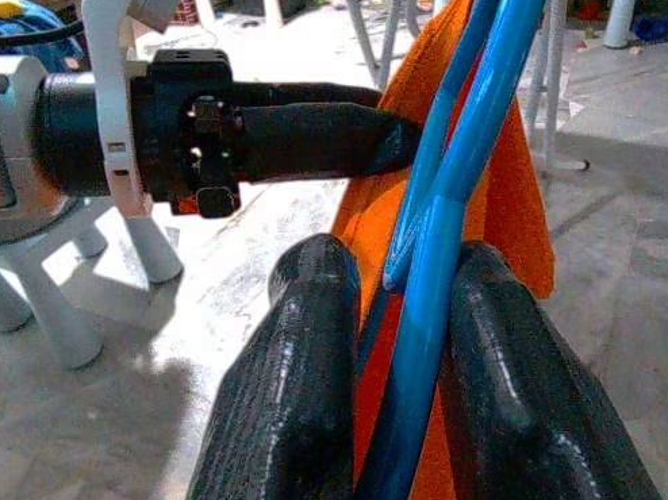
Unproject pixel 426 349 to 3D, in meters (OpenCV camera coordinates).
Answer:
(0.013, 0.014, 0.076)

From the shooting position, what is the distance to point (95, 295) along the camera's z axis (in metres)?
1.22

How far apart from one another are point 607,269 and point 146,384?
0.94m

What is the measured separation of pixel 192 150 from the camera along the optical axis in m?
0.21

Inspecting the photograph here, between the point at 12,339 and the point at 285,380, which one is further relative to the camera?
the point at 12,339

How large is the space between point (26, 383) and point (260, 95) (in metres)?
1.07

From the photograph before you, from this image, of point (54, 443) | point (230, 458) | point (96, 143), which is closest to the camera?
point (230, 458)

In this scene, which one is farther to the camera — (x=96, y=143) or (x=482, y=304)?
(x=96, y=143)

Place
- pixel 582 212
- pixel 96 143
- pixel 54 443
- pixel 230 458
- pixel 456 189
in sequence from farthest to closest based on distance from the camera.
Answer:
pixel 582 212
pixel 54 443
pixel 96 143
pixel 456 189
pixel 230 458

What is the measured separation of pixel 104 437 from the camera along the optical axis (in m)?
0.97

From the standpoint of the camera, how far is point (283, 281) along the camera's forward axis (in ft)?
0.28

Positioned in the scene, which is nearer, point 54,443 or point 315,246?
point 315,246

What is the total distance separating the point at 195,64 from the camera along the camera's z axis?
0.663 ft

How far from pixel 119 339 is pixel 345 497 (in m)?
1.15

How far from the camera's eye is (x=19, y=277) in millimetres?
971

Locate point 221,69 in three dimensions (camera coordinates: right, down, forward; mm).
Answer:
(-42, -67, 206)

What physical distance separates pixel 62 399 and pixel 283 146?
1.00 m

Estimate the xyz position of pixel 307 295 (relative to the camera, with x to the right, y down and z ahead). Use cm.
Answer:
(-0.4, 0.6, 7.5)

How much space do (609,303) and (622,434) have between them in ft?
3.64

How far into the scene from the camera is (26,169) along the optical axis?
205 mm

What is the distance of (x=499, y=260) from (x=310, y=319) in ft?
0.11

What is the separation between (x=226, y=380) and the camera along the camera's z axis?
68mm

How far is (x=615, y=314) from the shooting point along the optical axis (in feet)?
3.37
